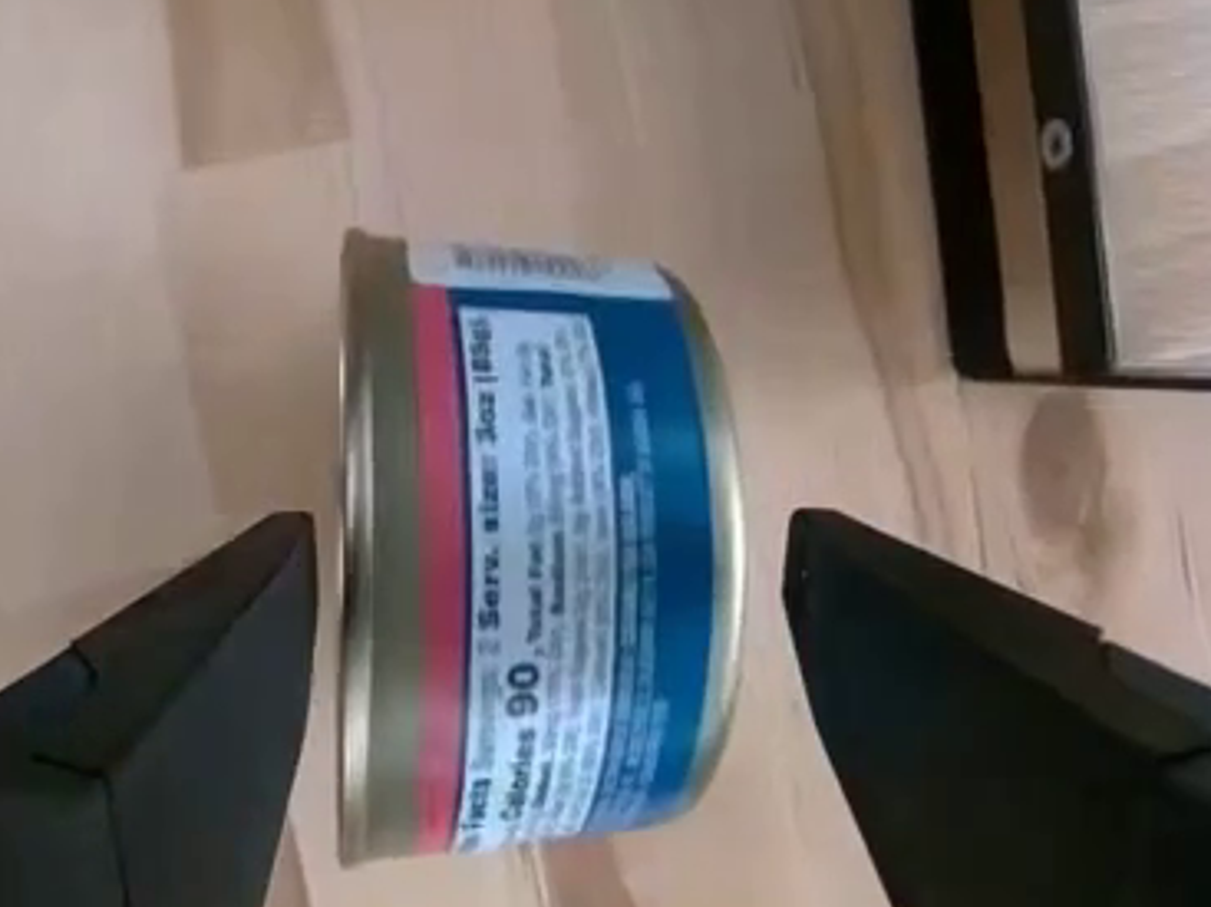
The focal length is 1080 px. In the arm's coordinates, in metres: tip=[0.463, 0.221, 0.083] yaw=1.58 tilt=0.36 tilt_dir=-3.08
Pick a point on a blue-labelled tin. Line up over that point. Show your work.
Blue-labelled tin: pixel (539, 542)
Going straight down, the gripper lands at: (564, 553)
Error right in the image: about -0.002 m
Error up in the image: about 0.001 m
Image right, in the arm's axes = (cos(yaw), sin(yaw)) = (cos(1.58), sin(1.58)) = (-0.009, 1.000)
Image up, in the arm's axes = (-sin(yaw), cos(yaw)) = (-1.000, -0.009)
Move = error right * image right + error up * image up = -0.002 * (-0.009, 1.000) + 0.001 * (-1.000, -0.009) = (-0.001, -0.002) m
New position = tip + move = (0.463, 0.221) + (-0.001, -0.002) = (0.462, 0.219) m
Length of the move = sqrt((-0.001)^2 + (-0.002)^2) = 0.002 m
Lined up before the move (within 0.02 m)? 0.002 < 0.02, so yes
